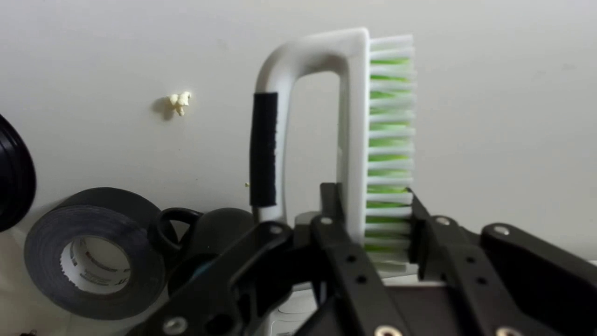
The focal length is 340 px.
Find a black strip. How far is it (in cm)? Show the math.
Pixel: (262, 157)
Edge pixels: (262, 206), (264, 93)
Apparent size = √((264 − 262)² + (206 − 93)²) = 113 px
True size ≈ 4.5 cm
Distance = focal length × true size / apparent size = 340 × 4.5 / 113 = 13.5 cm
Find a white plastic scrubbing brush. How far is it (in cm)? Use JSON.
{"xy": [370, 62], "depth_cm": 13.2}
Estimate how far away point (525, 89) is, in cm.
36.7
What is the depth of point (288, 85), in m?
0.137
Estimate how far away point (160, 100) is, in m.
0.367
